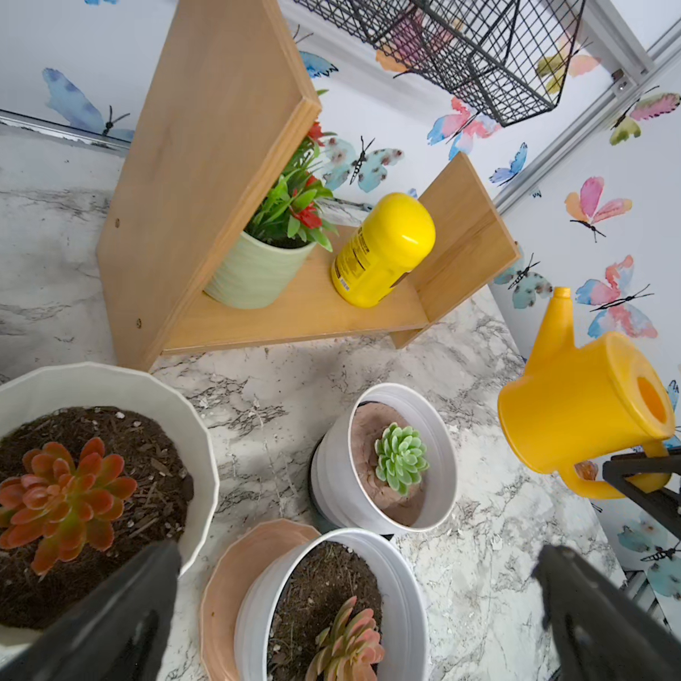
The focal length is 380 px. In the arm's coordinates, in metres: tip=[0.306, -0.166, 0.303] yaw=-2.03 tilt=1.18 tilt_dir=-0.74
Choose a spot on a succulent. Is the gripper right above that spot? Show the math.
Succulent: pixel (63, 502)
Spot straight below the gripper: (149, 616)
Gap right in the picture ≈ -0.075 m
Gap up in the picture ≈ 0.043 m
Picture right, in the arm's axes = (cos(yaw), sin(yaw)) = (cos(-2.03), sin(-2.03)) = (-0.443, -0.896)
Picture up, in the arm's axes = (-sin(yaw), cos(yaw)) = (0.896, -0.443)
Move = gap right × picture right + gap up × picture up = -0.075 × (-0.443, -0.896) + 0.043 × (0.896, -0.443) = (0.072, 0.048) m
Target = tip + move = (0.306, -0.166) + (0.072, 0.048) = (0.378, -0.118) m
Distance to move = √(0.072² + 0.048²) = 0.087 m
Lined up (within 0.02 m)? 0.087 ≥ 0.02, so no
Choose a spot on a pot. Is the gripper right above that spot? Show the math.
Pot: pixel (85, 384)
Spot straight below the gripper: (149, 616)
Gap right in the picture ≈ -0.088 m
Gap up in the picture ≈ 0.110 m
Picture right, in the arm's axes = (cos(yaw), sin(yaw)) = (cos(-2.03), sin(-2.03)) = (-0.443, -0.896)
Picture up, in the arm's axes = (-sin(yaw), cos(yaw)) = (0.896, -0.443)
Move = gap right × picture right + gap up × picture up = -0.088 × (-0.443, -0.896) + 0.110 × (0.896, -0.443) = (0.138, 0.030) m
Target = tip + move = (0.306, -0.166) + (0.138, 0.030) = (0.444, -0.136) m
Distance to move = √(0.138² + 0.030²) = 0.141 m
Lined up (within 0.02 m)? 0.141 ≥ 0.02, so no
